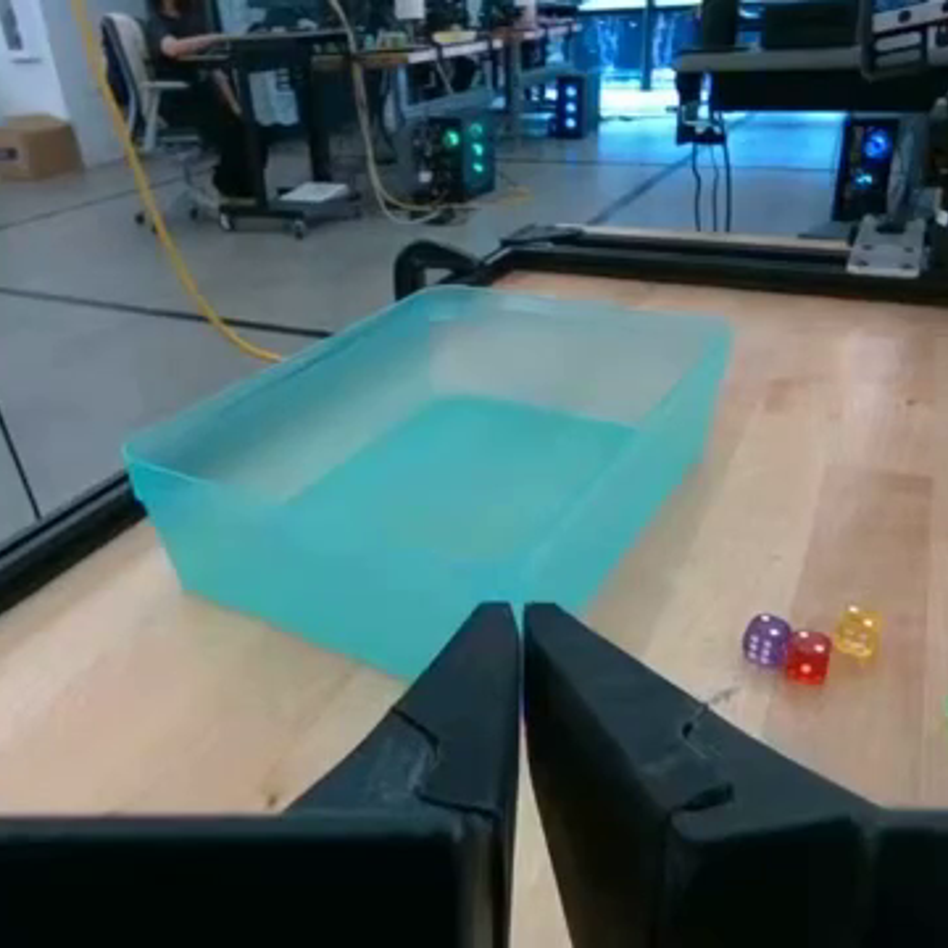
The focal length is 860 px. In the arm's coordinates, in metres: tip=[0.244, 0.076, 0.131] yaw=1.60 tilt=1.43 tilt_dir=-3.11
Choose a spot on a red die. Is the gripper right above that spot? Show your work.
Red die: at (812, 646)
Spot straight below the gripper: below the image
Error right in the image ~ 0.114 m
Error up in the image ~ 0.147 m
Image right, in the arm's axes = (cos(yaw), sin(yaw)) = (cos(1.60), sin(1.60)) = (-0.029, 1.000)
Image up, in the arm's axes = (-sin(yaw), cos(yaw)) = (-1.000, -0.029)
Move = error right * image right + error up * image up = 0.114 * (-0.029, 1.000) + 0.147 * (-1.000, -0.029) = (-0.150, 0.110) m
Target = tip + move = (0.244, 0.076) + (-0.150, 0.110) = (0.094, 0.186) m
Distance to move = sqrt((-0.150)**2 + 0.110**2) = 0.186 m
Lined up (within 0.02 m)? 0.186 >= 0.02, so no
